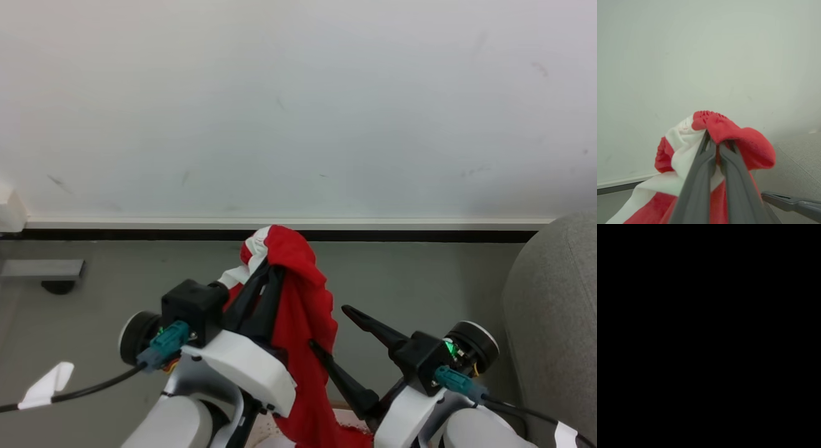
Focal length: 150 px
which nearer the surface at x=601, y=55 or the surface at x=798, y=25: the surface at x=601, y=55
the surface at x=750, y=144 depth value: 10.2 cm
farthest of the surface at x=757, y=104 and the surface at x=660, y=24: the surface at x=757, y=104
